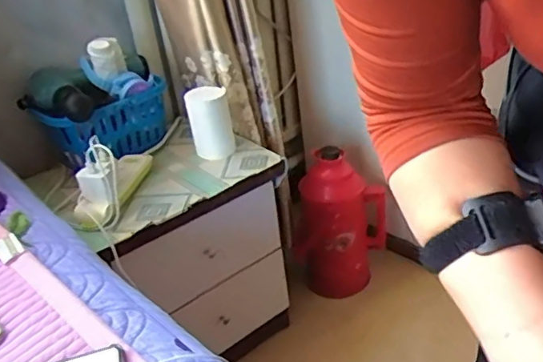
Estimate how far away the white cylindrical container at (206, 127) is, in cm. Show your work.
Edge pixels: (203, 86), (218, 160)
Physical size ~ 14.4 cm
Apparent size = sqrt((218 - 203)**2 + (160 - 86)**2) = 76 px
Focal length ~ 560 px
Distance = focal length * physical size / apparent size = 560 * 14.4 / 76 = 106.1 cm
